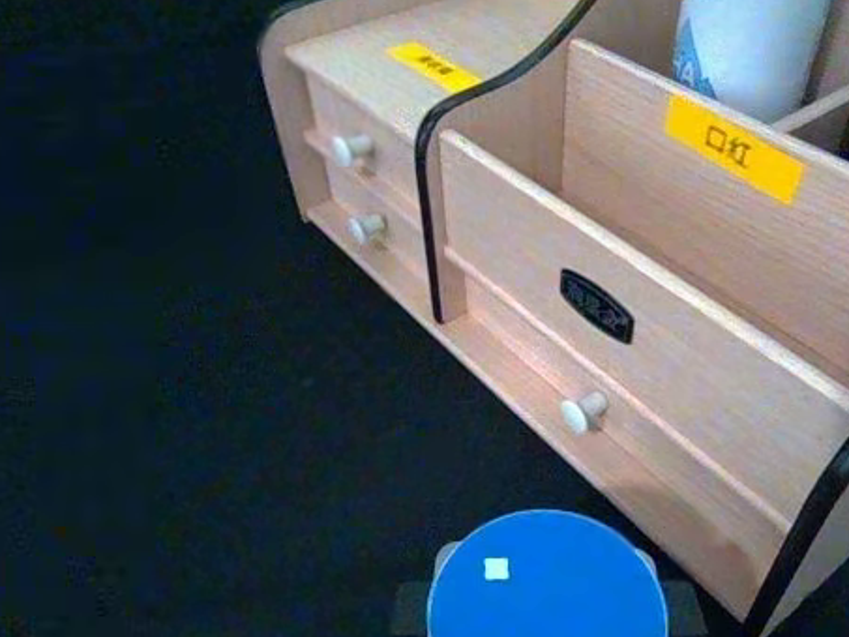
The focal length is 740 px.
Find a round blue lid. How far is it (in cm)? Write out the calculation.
Location: (546, 606)
Endpoints: (428, 624), (666, 624)
Span in pixels = 666 − 428 = 238 px
True span ≈ 4.6 cm
Distance from the camera = focal length × true span ÷ span in pixels = 740 × 4.6 ÷ 238 = 14.3 cm
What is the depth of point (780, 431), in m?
0.177
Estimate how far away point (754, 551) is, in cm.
21.5
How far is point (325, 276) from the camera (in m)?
0.334
